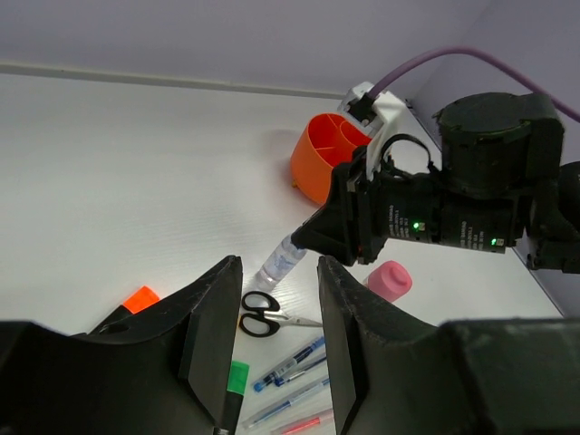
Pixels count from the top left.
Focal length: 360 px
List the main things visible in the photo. Scissors, pens, markers, orange container, pink cylinder, robot arm, grippers
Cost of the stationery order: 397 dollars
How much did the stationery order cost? The stationery order cost 397 dollars.
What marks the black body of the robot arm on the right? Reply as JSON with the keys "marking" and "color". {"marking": "small lettering", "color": "white"}
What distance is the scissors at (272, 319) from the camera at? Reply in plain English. From the lens, the scissors at (272, 319) are about 17.5 in away.
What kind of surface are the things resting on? They are resting on a plain, pale tabletop.
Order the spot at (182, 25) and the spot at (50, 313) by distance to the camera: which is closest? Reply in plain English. Looking at the spot at (182, 25) and the spot at (50, 313), what sits nearer the lens is the spot at (50, 313).
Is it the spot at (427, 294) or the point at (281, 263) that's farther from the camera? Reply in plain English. Of the spot at (427, 294) and the point at (281, 263), the one sitting further away is the spot at (427, 294).
